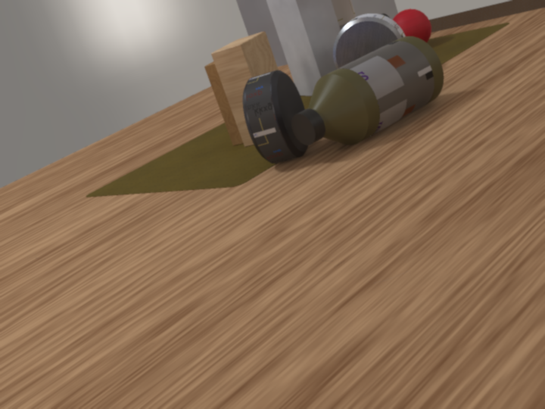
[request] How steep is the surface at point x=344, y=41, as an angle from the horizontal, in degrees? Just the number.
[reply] 90
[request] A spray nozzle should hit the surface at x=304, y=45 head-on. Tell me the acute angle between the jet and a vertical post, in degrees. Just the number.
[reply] 90
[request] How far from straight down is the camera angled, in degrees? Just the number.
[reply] 74
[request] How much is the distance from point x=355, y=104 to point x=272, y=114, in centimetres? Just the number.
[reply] 7.6
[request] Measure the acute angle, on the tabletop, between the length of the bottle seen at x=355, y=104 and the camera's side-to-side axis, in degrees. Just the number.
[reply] 40
